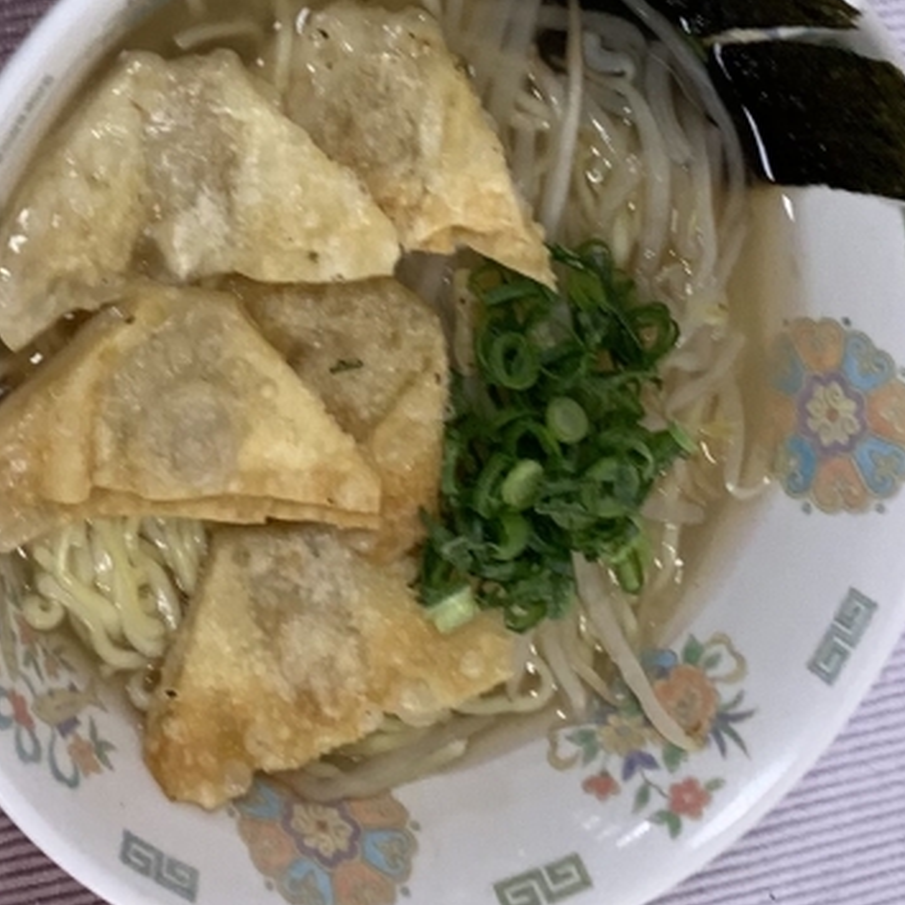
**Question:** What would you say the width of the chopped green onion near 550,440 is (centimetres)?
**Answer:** 4

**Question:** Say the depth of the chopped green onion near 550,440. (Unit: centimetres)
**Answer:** 38

